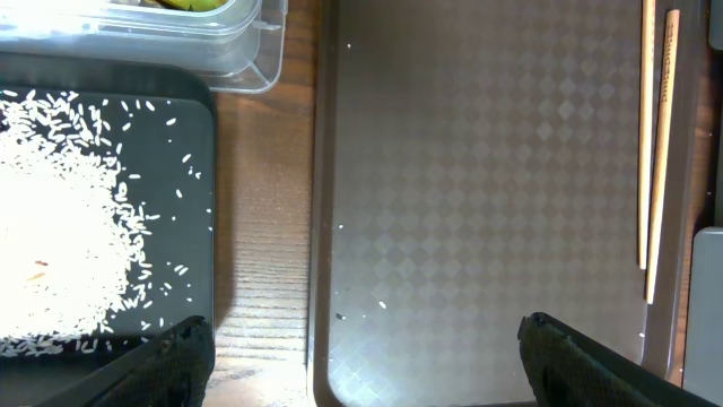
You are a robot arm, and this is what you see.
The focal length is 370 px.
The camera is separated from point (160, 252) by 23.8 cm.
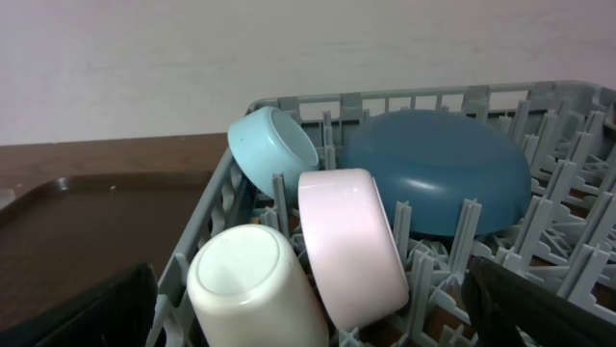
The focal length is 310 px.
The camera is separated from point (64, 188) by 47.8 cm.
